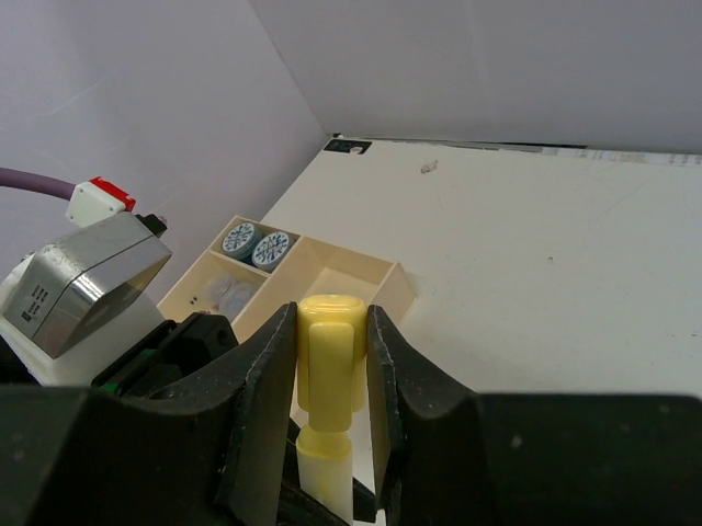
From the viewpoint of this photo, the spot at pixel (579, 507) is 0.029 meters away.
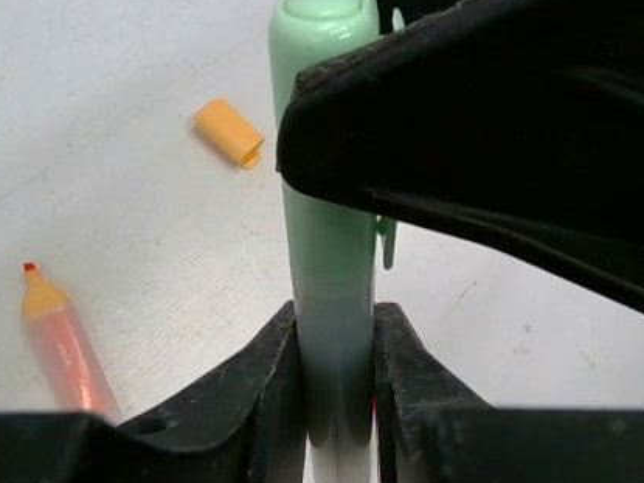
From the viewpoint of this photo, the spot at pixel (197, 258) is 0.358 meters away.
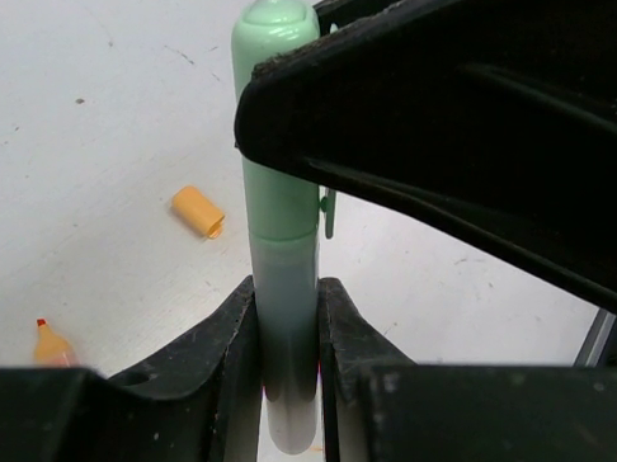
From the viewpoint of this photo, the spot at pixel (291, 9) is 0.082 meters away.
